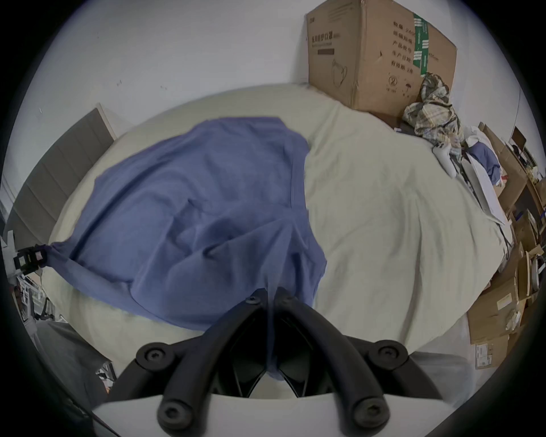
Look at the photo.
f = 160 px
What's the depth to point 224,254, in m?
Looks like 0.159 meters.
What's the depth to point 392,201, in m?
Looks like 0.198 meters.
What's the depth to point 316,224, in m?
Looks like 0.185 meters.
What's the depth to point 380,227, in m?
Looks like 0.177 meters.
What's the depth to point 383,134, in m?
Looks like 0.315 meters.
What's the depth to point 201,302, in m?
Looks like 0.135 meters.
